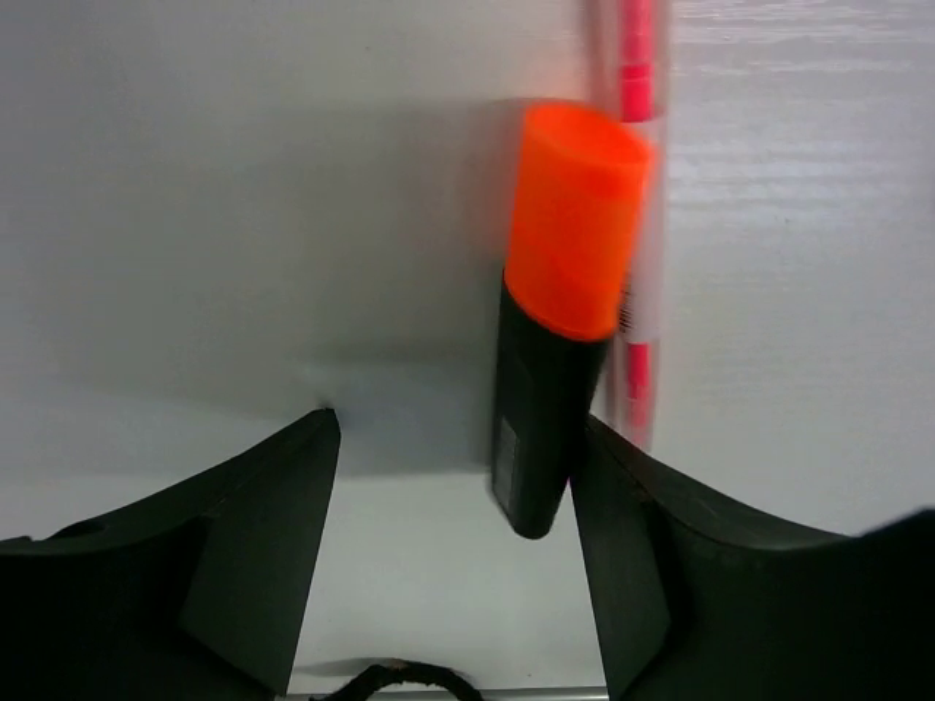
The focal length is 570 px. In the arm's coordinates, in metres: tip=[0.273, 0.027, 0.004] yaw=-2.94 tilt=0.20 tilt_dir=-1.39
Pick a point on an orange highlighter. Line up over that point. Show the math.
Orange highlighter: pixel (586, 164)
Where the gripper would land: (447, 418)
Offset right in the image ~ 0.024 m
Offset up in the image ~ 0.076 m
Image right, in the arm's axes = (cos(yaw), sin(yaw)) = (cos(-2.94), sin(-2.94)) = (-0.980, -0.200)
Image up, in the arm's axes = (-sin(yaw), cos(yaw)) = (0.200, -0.980)
Move = offset right * image right + offset up * image up = 0.024 * (-0.980, -0.200) + 0.076 * (0.200, -0.980) = (-0.008, -0.079) m
New position = tip + move = (0.273, 0.027) + (-0.008, -0.079) = (0.265, -0.052) m
Length of the move = sqrt((-0.008)**2 + (-0.079)**2) = 0.079 m
Lined up to begin with (within 0.02 m)? 0.079 >= 0.02, so no
